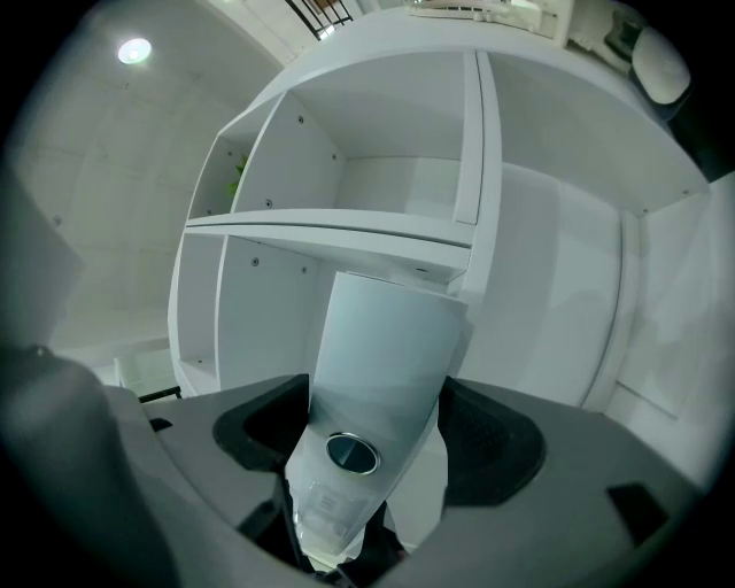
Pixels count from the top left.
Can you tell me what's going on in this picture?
A wide-angle camera looks past a gripper with dark fingertips holding a pale object, with a white unit of open compartments behind it.
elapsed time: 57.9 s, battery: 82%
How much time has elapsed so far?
57.9 s have elapsed.
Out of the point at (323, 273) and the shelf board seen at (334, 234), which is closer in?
The shelf board seen at (334, 234) is nearer the lens.
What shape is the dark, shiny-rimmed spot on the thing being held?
It looks round, or slightly oval from this angle.
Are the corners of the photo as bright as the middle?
No, the corners fade to black while the middle is much brighter.
